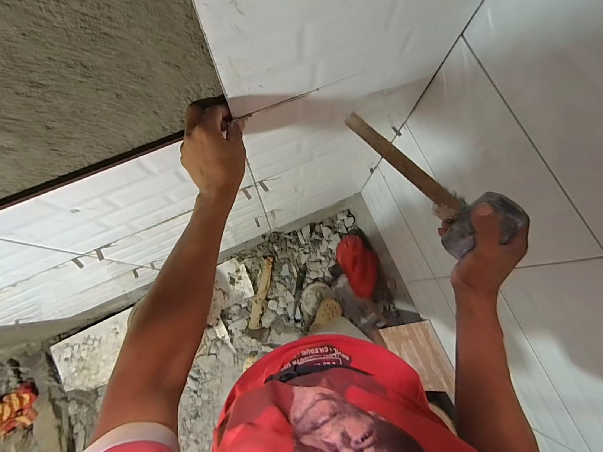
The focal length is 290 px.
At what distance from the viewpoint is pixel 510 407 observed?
1.159 ft

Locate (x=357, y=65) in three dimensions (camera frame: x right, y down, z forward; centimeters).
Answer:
(8.5, -24.3, 44.3)

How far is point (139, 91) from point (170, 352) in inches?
11.87

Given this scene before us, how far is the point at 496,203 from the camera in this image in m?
0.356

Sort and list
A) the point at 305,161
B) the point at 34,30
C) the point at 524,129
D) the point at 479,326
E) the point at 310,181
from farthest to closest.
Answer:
the point at 310,181, the point at 305,161, the point at 524,129, the point at 479,326, the point at 34,30

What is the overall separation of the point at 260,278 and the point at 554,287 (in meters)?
1.100

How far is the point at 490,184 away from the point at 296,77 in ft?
1.396

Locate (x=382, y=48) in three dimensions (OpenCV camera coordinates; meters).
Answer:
(0.120, -0.262, 0.431)

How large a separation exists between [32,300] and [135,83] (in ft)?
2.637

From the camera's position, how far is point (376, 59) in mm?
447

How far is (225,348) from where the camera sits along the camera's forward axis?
1.367m

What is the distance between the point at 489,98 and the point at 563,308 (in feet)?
1.274

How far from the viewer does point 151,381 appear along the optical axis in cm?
28.3

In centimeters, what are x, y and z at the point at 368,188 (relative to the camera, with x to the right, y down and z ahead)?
(26.5, -14.8, 115.8)

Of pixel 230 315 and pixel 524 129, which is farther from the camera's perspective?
pixel 230 315

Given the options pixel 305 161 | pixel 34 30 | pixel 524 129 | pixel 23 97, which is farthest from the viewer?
pixel 305 161

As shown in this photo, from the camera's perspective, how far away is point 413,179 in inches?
17.57

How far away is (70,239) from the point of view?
571 mm

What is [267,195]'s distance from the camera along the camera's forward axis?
31.62 inches

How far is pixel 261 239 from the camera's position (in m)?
1.387

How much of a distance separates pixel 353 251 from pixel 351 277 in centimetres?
12.3

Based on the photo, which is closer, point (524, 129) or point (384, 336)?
point (524, 129)

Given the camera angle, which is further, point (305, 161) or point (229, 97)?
point (305, 161)
